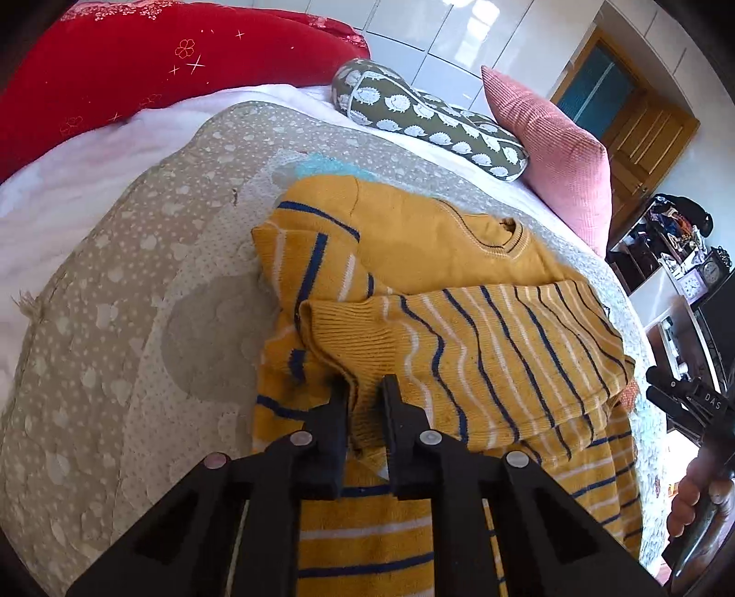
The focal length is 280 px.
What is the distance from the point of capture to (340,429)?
0.084 meters

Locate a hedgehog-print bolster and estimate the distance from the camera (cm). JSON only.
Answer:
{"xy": [426, 120], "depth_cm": 39.2}

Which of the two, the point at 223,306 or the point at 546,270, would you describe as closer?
the point at 223,306

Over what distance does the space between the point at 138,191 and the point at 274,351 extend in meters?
0.184

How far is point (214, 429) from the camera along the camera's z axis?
11.4cm

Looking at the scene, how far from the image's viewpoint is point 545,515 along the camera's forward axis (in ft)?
0.147

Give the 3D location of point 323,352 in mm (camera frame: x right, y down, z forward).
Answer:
(-18, 19, 120)

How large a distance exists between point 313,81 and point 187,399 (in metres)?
0.653

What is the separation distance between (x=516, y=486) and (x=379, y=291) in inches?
5.04

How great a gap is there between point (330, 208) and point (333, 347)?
0.103m

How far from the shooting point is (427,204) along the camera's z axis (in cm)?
24.3

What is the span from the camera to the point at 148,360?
0.116m

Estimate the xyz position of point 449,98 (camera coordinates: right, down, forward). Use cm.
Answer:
(56.8, -142.7, 146.4)

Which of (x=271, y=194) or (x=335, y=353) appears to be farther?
(x=271, y=194)

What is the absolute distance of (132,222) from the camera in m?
0.146

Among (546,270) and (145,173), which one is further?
(546,270)

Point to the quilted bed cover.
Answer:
(115, 322)

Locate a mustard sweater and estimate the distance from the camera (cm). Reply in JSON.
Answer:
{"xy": [460, 257], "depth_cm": 23.5}

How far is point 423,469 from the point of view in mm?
68

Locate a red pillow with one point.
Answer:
[138, 59]

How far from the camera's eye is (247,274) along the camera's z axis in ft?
0.549

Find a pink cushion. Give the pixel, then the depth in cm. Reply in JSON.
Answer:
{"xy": [560, 151], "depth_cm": 34.8}
